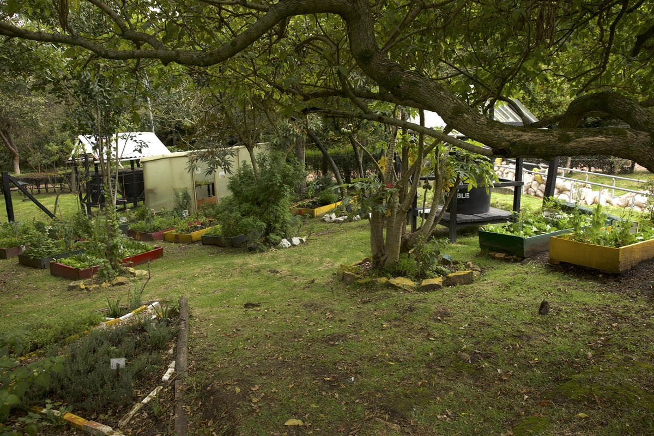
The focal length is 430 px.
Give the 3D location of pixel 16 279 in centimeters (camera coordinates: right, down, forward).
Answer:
(-579, 114, 806)

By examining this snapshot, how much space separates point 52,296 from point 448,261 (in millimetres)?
6335

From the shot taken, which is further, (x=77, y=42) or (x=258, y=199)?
(x=258, y=199)

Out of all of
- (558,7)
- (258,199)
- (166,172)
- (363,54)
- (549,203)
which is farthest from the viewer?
(166,172)

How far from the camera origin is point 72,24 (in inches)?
309

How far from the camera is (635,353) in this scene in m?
3.65

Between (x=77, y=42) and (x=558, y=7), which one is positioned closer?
(x=77, y=42)

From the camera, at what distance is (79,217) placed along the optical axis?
31.3 ft

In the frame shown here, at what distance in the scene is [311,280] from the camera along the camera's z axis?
22.9ft

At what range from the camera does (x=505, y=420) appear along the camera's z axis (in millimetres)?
3059

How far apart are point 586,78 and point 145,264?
845cm

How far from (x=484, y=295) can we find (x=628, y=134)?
3495mm

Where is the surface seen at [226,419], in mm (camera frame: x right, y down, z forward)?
(-771, 1543, 3314)

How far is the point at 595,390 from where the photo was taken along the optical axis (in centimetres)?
322

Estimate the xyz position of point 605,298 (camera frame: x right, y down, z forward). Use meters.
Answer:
(3.10, 0.90, 4.82)

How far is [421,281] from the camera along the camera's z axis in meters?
6.02

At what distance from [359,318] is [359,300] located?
67cm

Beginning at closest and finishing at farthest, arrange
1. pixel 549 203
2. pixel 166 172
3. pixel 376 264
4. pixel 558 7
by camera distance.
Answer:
1. pixel 558 7
2. pixel 376 264
3. pixel 549 203
4. pixel 166 172

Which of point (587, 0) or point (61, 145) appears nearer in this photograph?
point (587, 0)

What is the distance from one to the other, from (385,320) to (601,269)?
115 inches

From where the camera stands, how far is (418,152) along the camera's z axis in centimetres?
588

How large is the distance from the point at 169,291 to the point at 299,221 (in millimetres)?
4242

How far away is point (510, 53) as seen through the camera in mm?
4852
